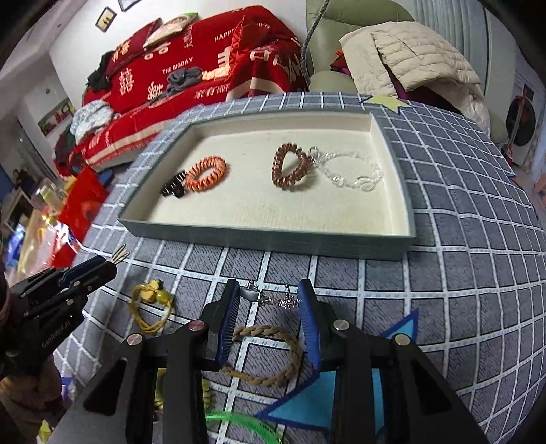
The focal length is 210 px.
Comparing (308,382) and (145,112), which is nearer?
(308,382)

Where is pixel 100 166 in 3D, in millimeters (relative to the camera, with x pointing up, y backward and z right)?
(602, -1373, -1497)

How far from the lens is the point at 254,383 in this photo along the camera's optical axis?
11.5 cm

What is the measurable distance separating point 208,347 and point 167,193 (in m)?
0.231

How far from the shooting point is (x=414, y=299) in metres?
0.127

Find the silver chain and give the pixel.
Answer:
(273, 300)

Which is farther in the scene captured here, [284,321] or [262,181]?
[262,181]

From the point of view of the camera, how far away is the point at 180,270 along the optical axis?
0.605ft

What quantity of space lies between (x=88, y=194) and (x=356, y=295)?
25.46 inches

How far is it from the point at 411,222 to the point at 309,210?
0.093 metres

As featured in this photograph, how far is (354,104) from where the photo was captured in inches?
12.52

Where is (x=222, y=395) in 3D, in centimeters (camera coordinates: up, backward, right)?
(-11.6, -11.6, -3.2)

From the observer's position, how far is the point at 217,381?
12.2 centimetres

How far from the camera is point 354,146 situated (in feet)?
0.780

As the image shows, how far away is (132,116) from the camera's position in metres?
1.073

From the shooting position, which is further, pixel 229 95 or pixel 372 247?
pixel 229 95

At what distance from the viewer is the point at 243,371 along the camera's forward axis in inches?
4.92

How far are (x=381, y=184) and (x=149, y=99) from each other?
76.51 inches
